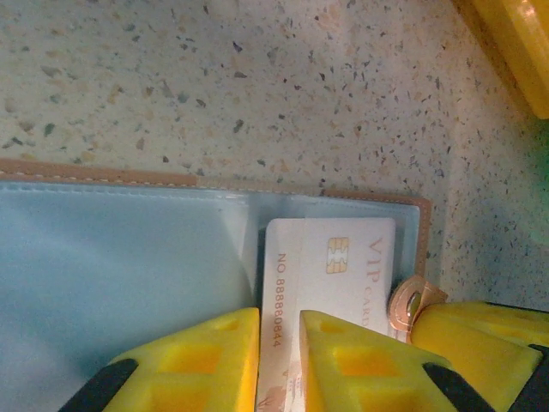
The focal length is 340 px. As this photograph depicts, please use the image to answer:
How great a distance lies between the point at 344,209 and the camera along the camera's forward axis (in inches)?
4.55

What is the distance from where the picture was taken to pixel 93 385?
56 millimetres

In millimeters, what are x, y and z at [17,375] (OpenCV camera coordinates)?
(-53, 35, 69)

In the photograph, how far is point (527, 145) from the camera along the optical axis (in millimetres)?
190

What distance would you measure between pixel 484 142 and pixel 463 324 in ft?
0.313

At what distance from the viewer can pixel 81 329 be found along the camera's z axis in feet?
0.238

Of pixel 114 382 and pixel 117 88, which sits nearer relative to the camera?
pixel 114 382

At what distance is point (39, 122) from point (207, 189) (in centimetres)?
4.1

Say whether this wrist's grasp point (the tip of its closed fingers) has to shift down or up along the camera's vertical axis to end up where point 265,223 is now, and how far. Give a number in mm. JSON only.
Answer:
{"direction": "up", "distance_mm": 29}

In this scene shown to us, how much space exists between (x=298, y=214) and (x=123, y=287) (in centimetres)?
5.2

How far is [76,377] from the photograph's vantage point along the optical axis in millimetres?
74

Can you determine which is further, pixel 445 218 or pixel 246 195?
pixel 445 218

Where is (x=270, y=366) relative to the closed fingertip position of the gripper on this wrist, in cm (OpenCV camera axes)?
(-0.2, 1.1, 0.1)

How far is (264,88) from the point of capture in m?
0.099

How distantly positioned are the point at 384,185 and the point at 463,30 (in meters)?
0.086

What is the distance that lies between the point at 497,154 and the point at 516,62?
4.5cm

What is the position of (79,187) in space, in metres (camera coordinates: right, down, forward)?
(-0.044, -0.004, 0.074)

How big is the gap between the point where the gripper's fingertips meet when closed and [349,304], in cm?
2.9

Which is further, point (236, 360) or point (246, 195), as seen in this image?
point (246, 195)

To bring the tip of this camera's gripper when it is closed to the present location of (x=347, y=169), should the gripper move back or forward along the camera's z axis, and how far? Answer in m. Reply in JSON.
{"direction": "forward", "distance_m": 0.026}

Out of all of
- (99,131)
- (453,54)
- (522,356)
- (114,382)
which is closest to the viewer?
(114,382)

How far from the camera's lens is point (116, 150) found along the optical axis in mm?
80

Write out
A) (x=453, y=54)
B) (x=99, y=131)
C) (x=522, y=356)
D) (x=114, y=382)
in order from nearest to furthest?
(x=114, y=382) → (x=99, y=131) → (x=522, y=356) → (x=453, y=54)

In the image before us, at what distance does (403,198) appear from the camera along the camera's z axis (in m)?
0.136

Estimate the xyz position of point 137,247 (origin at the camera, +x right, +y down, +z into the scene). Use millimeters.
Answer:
(-32, 10, 77)

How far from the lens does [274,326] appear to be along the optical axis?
94mm

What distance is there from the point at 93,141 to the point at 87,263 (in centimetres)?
2.8
